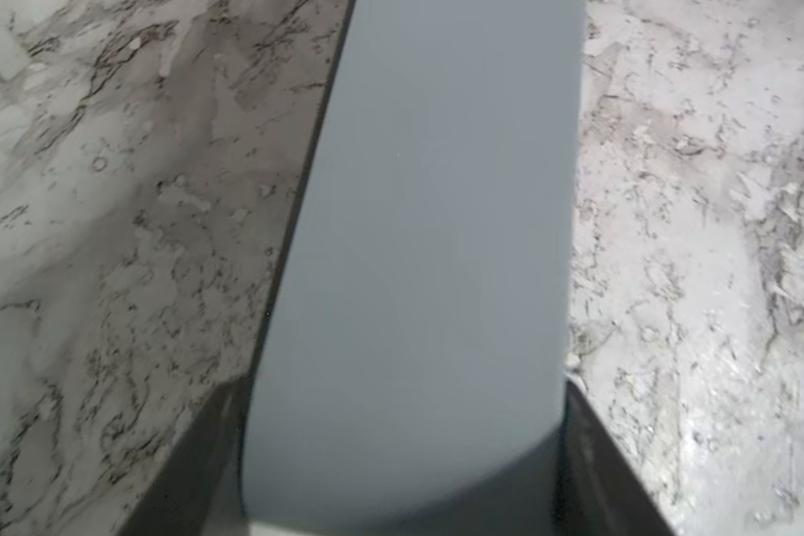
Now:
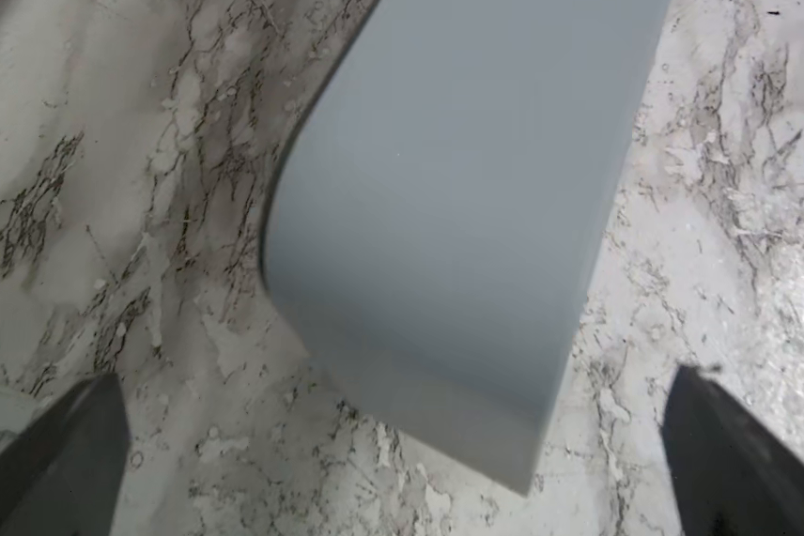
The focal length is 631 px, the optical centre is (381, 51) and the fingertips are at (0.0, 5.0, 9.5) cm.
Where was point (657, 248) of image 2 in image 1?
[687, 259]
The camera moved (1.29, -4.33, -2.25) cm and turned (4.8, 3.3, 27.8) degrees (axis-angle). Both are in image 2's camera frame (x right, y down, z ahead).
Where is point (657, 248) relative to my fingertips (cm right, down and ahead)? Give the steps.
Match in image 1: (687, 259)
Lens distortion: small
Corrected for the turn = (687, 259) rotated by (-4.8, -3.3, -27.8) degrees = (723, 151)
Disparity in y = 151 - 248 = -97 px
Pixels from centre = 151 - 51 = 100 px
Depth = (focal length · move down - pixels from centre · move ahead) / disparity = (631 · (-4.33) - 100 · (-2.25)) / (-97) = (-2732.23 - (-225)) / (-97) = -2507.23 / (-97) = 25.8 cm
Right of the camera ≈ 11.3 cm
Down from the camera ≈ 7.5 cm
From the fingertips = (right, down, depth) - fingertips = (11.3, 7.5, 25.8) - (0.0, 5.0, 9.5) = (11.3, 2.5, 16.3) cm
If I closed now, would that point be between the fingertips? no
